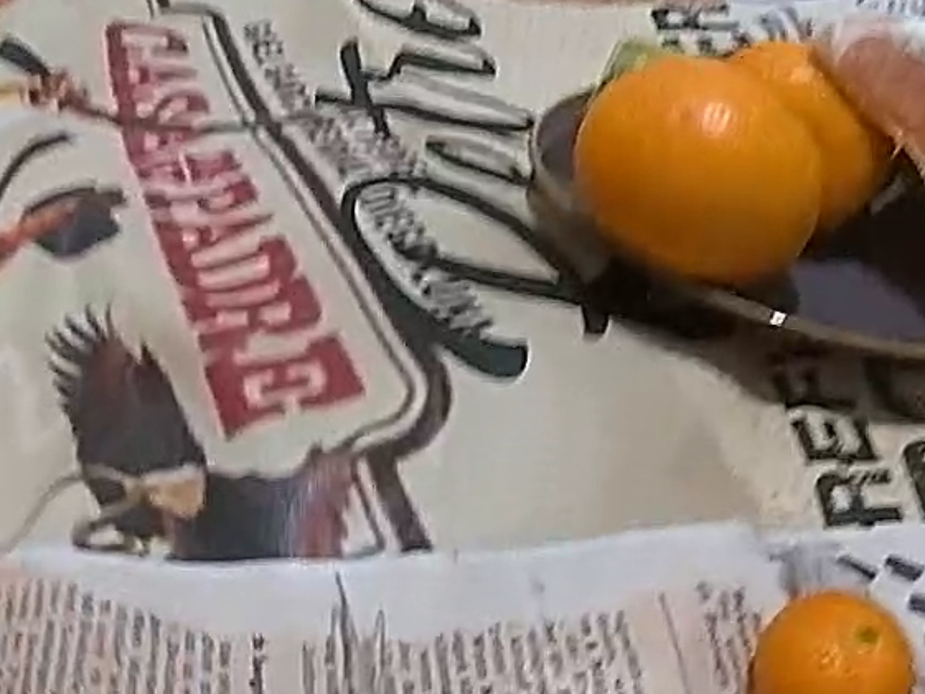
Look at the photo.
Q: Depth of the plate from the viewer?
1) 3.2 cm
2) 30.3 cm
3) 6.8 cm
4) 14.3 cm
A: 2)
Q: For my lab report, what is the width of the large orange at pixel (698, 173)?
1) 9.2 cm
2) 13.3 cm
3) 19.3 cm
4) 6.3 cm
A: 4)
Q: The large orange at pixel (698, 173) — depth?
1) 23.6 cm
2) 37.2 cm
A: 1)
